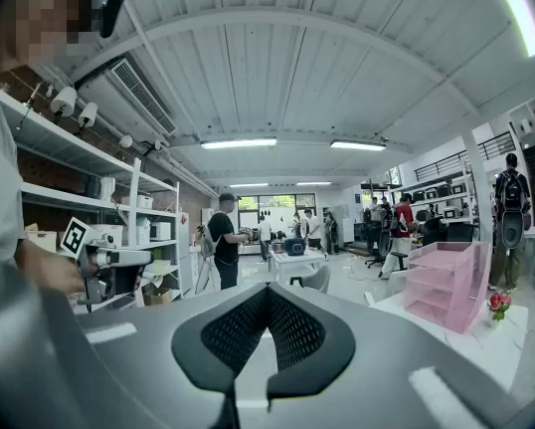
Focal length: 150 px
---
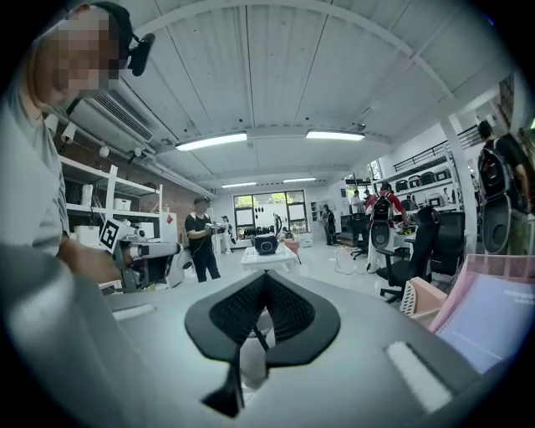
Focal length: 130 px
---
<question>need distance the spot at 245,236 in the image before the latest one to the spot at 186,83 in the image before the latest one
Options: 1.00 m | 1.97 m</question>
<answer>1.97 m</answer>
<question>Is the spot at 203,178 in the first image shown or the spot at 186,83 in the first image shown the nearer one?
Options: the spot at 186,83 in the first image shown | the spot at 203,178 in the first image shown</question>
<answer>the spot at 186,83 in the first image shown</answer>
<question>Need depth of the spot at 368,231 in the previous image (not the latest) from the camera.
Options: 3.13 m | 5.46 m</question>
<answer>3.13 m</answer>
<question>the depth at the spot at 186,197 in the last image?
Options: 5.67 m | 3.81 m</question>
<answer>3.81 m</answer>
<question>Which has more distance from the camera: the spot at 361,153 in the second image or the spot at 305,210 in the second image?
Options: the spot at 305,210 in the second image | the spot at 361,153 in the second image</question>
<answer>the spot at 305,210 in the second image</answer>
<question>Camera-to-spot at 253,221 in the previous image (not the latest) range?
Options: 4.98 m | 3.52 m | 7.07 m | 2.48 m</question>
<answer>4.98 m</answer>
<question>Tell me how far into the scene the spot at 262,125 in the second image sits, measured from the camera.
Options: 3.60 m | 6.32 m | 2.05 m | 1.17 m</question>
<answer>2.05 m</answer>
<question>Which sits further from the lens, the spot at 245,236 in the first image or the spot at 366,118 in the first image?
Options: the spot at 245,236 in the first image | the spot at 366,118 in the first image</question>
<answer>the spot at 366,118 in the first image</answer>
